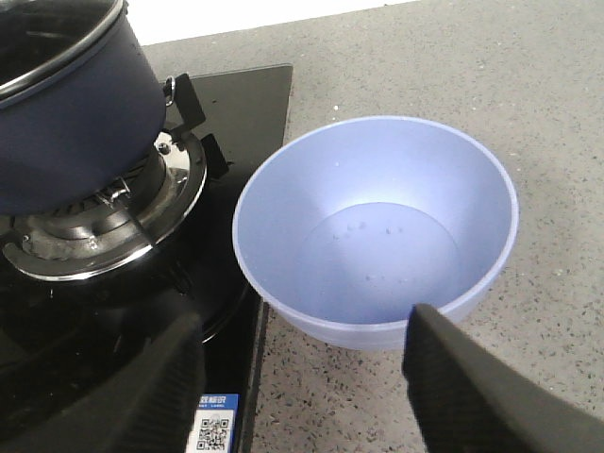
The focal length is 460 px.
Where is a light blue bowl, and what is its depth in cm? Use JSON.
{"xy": [376, 216], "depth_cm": 32.3}
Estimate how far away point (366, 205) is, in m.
0.33
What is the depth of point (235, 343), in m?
0.29
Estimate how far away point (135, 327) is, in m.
0.31
